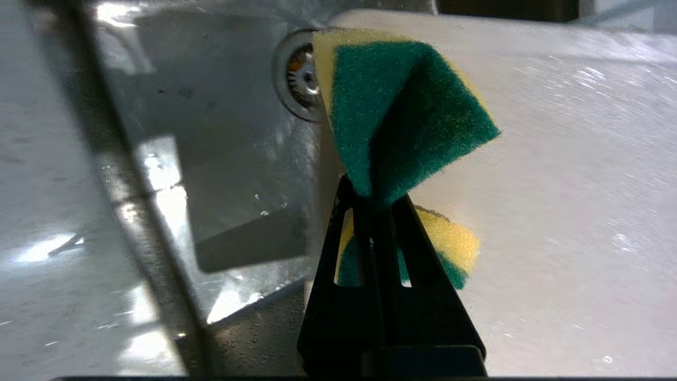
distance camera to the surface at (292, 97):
18.7 in
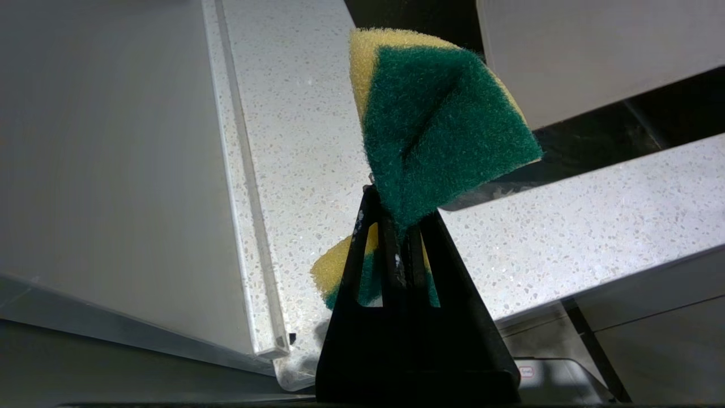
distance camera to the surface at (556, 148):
14.3 in
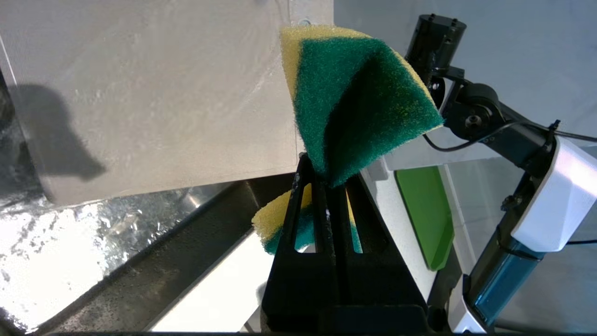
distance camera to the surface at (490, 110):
15.5 in
